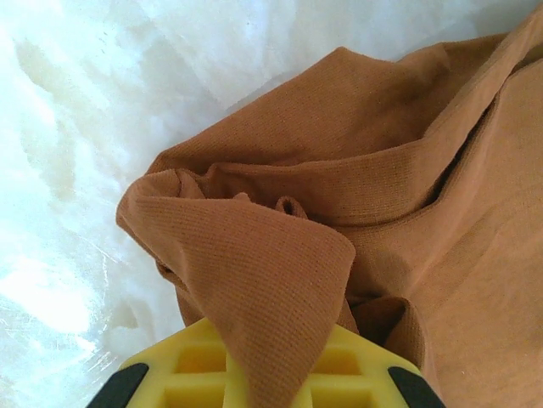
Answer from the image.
Query: distance from camera to pixel (458, 25)? Answer in centimetres.
Result: 14.5 centimetres.
Query: What depth does the camera see pixel (516, 367) at? Answer in centimetres.
Result: 17.8 centimetres.
Query: For this image, determine the depth of pixel (38, 46). Answer in centimetres.
Result: 10.4 centimetres.
Query: Which sits in front relative to the camera, pixel (271, 176) or pixel (491, 145)?
Result: Pixel (271, 176).
Query: quick q: pixel (57, 373) under 30 centimetres from the cam?
Result: Yes.
